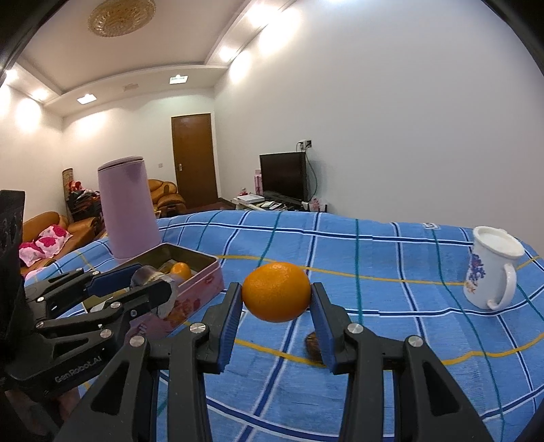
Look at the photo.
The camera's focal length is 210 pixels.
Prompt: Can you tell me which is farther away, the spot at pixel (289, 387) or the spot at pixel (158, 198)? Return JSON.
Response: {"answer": "spot at pixel (158, 198)"}

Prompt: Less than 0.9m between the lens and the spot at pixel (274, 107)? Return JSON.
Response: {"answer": false}

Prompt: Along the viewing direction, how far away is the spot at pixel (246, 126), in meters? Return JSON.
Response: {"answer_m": 2.7}

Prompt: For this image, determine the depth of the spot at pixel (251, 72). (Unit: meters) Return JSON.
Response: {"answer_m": 2.3}

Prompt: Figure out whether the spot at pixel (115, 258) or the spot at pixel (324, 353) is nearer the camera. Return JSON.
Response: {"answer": "spot at pixel (324, 353)"}

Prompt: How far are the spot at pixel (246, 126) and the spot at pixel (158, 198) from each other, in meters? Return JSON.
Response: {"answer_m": 2.0}

